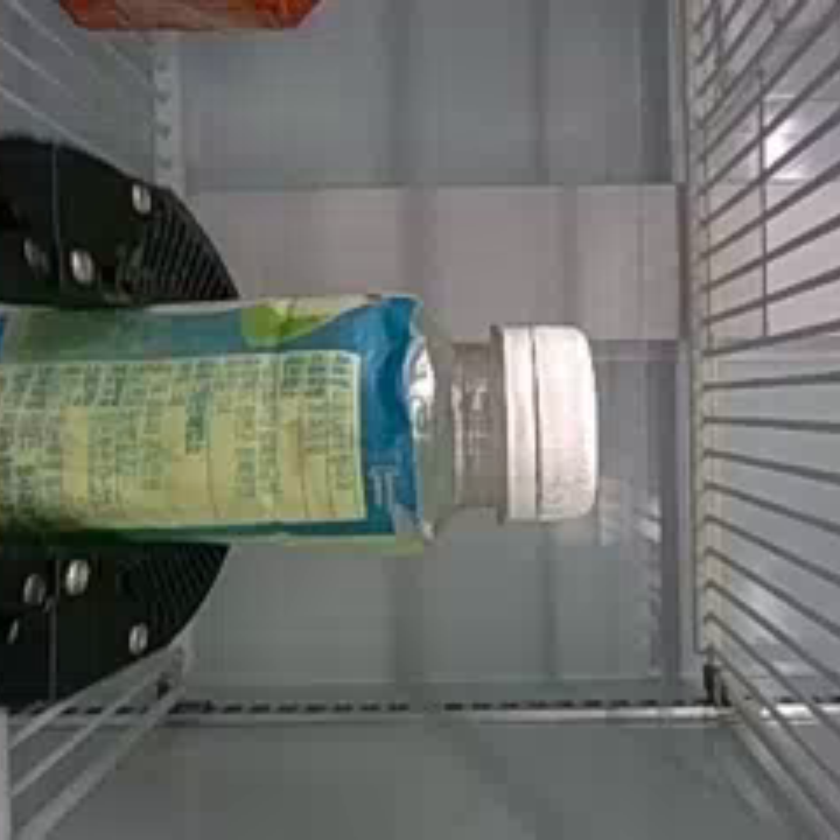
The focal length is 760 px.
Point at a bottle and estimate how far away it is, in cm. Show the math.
Location: (278, 421)
Edges: (220, 306), (220, 540)
Span in pixels = 540 − 306 = 234 px
Actual span ≈ 4.4 cm
Distance = focal length × actual span / span in pixels = 760 × 4.4 / 234 = 14.3 cm
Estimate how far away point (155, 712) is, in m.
0.362
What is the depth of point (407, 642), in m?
0.431
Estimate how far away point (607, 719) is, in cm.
37.3
